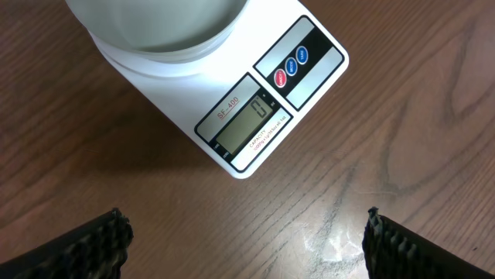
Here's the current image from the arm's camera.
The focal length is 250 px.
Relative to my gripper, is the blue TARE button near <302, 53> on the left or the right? right
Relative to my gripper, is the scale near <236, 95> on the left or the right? left
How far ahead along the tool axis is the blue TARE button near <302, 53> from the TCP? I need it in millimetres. 161
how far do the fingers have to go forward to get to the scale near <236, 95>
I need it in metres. 0.136
